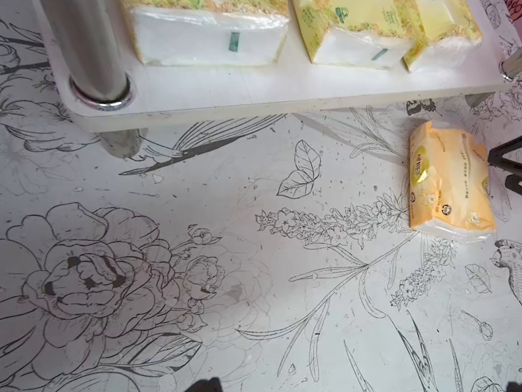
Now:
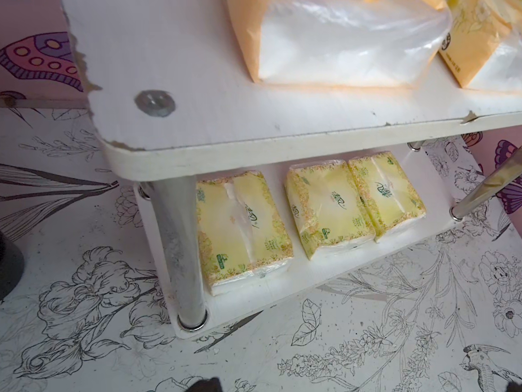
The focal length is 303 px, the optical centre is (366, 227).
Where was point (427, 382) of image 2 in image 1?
[453, 272]
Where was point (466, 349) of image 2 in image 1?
[497, 243]
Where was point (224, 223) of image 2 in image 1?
out of view
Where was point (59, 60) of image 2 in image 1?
out of view
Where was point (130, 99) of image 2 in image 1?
out of view
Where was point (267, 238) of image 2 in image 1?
out of view
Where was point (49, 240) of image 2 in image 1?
out of view
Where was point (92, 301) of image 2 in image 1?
out of view
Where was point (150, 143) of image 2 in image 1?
out of view
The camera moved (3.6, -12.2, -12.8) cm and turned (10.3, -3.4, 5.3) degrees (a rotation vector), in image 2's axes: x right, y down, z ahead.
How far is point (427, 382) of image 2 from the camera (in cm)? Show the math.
In image 1: (453, 272)
Lens distortion: small, but non-square pixels can throw off triangulation
Estimated depth ≈ 46.9 cm
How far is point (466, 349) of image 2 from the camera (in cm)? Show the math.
In image 1: (497, 243)
Lens distortion: small, but non-square pixels can throw off triangulation
Estimated depth ≈ 52.2 cm
